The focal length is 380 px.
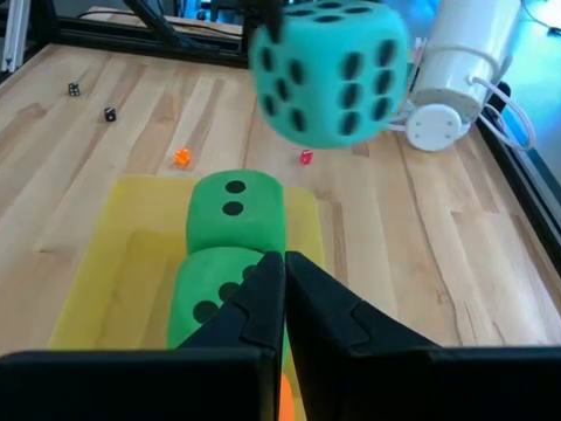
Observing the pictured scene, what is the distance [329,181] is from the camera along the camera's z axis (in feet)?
1.562

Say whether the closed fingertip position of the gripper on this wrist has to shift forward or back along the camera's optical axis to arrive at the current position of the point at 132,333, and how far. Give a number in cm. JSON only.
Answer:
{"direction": "forward", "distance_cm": 19.6}

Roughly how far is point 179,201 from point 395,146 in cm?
31.2

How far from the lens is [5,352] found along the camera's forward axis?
27.9 centimetres

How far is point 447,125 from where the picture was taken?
516 millimetres

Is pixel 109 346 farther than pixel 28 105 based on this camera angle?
No

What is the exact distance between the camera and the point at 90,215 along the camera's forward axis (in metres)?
0.384

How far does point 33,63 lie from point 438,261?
0.648 m

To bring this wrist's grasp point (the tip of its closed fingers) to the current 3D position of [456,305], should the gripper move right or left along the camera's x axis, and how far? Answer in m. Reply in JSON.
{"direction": "right", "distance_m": 0.164}

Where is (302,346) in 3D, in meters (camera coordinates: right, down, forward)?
(0.005, 0.030, 0.085)

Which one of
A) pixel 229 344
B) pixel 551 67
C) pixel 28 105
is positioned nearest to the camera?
pixel 229 344

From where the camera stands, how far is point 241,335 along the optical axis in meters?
0.063

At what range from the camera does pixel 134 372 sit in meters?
0.036

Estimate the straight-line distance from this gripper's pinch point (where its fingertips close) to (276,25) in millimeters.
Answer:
183

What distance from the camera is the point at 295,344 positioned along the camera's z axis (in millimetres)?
91

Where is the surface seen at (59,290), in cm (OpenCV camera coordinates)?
(-19.4, 7.0, 32.1)

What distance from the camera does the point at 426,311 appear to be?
0.364 metres

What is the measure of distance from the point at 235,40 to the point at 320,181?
1.204ft

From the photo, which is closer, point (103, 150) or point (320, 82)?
point (320, 82)

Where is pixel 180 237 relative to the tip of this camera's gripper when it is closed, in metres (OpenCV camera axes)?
(-0.104, 0.009, 0.272)

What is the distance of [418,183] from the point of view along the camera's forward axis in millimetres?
499

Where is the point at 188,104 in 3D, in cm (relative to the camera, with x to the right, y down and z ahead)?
(-13.5, -15.5, 55.5)

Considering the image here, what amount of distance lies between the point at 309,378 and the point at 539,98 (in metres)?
3.420

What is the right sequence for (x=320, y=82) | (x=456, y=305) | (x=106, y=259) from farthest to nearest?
(x=456, y=305)
(x=106, y=259)
(x=320, y=82)

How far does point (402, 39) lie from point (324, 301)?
221mm

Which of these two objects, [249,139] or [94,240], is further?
[249,139]
